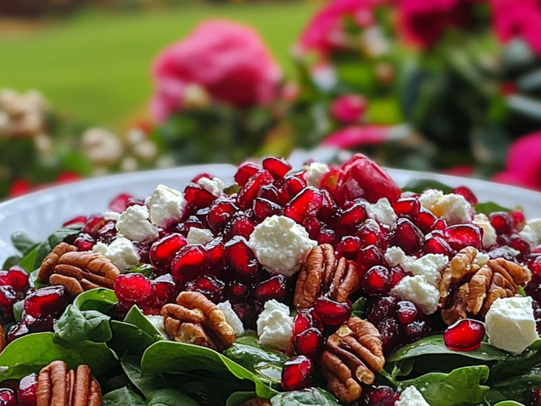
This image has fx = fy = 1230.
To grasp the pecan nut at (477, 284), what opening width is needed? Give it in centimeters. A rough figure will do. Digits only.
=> 2
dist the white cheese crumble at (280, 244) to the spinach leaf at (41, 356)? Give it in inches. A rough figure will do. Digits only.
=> 3
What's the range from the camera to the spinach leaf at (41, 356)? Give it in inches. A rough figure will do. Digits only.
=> 13
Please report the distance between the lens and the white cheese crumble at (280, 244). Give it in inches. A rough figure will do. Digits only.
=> 14
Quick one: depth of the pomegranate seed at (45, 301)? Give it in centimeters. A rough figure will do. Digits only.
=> 36
